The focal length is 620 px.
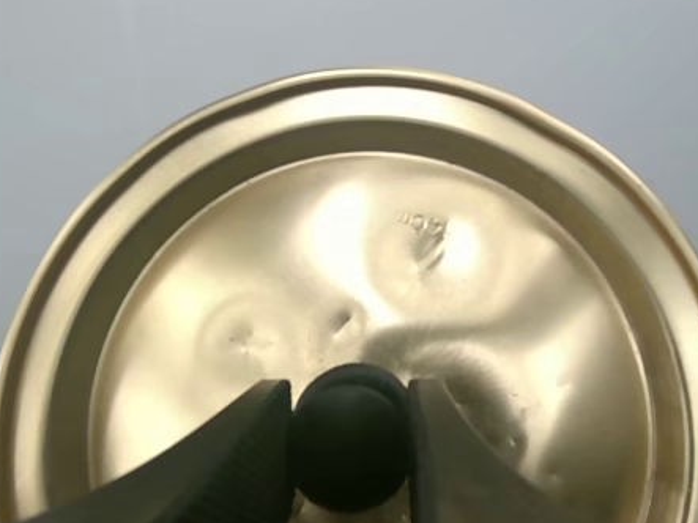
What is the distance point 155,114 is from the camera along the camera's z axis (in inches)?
14.93

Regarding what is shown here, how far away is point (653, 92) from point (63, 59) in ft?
1.183

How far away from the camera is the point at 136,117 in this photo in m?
0.379

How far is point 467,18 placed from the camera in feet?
1.217

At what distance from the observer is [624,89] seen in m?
0.371

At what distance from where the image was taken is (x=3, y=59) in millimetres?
372

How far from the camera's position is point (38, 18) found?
1.212ft

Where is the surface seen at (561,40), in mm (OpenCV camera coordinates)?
(132, -138, 367)

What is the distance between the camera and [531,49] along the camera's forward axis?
0.369 m

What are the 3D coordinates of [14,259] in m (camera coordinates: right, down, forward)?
(-0.196, -0.002, 0.383)

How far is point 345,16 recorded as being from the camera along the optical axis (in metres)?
0.374

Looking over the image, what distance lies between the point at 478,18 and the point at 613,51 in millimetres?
89

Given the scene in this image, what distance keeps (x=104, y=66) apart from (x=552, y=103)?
10.67 inches

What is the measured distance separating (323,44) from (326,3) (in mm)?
24

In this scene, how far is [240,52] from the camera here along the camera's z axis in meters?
0.376

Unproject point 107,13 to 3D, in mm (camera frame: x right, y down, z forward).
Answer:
(-140, -145, 371)

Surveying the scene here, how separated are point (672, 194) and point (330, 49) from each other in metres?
0.244
